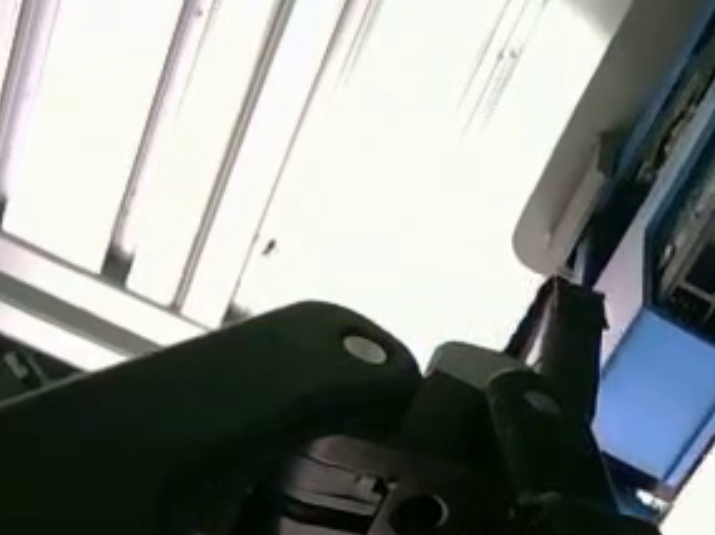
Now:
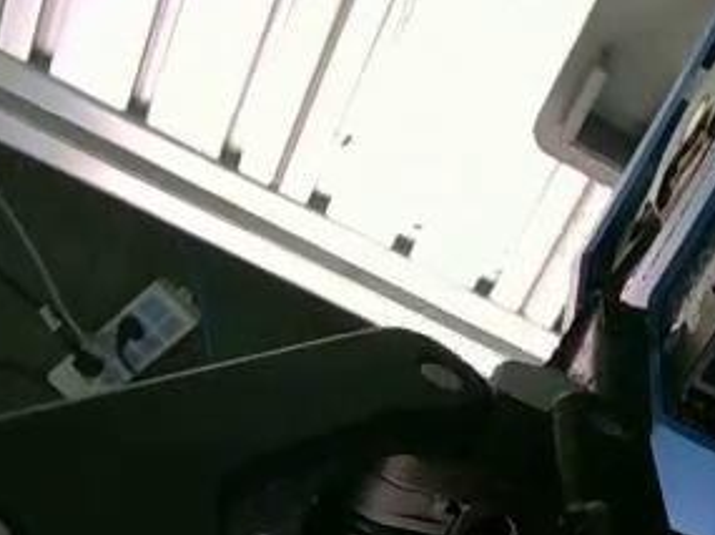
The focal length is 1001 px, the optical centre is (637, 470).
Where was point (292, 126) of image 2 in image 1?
[196, 232]
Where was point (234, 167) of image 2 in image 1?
[122, 282]
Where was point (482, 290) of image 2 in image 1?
hidden
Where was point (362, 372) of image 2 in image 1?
on the gripper
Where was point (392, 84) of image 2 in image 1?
[328, 175]
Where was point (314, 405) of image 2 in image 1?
on the gripper
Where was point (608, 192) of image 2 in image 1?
hidden
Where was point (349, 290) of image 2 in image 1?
hidden
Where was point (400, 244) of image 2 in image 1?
hidden
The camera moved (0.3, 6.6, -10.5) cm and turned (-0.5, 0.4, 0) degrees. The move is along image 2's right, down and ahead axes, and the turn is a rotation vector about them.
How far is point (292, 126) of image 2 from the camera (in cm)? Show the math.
Match in image 1: (196, 232)
Lens distortion: small
With the camera's turn undone = (196, 232) rotated by (0.5, -0.4, 0) degrees = (187, 222)
Parallax in x = 187 - 292 = -105 px
Pixels from centre = 187 - 637 = -450 px
Depth = (focal length * move right - pixels from centre * move ahead) / parallax = (1001 * 0.3 - (-450) * (-10.5)) / (-105) = (300.3 - 4725) / (-105) = -4424.7 / (-105) = 42.1 cm
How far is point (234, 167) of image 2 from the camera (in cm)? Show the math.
Match in image 1: (122, 282)
Lens distortion: small
With the camera's turn undone = (122, 282) rotated by (0.5, -0.4, 0) degrees = (112, 272)
Parallax in x = 112 - 234 = -122 px
Pixels from centre = 112 - 637 = -525 px
Depth = (focal length * move right - pixels from centre * move ahead) / parallax = (1001 * 0.3 - (-525) * (-10.5)) / (-122) = (300.3 - 5512.5) / (-122) = -5212.2 / (-122) = 42.7 cm
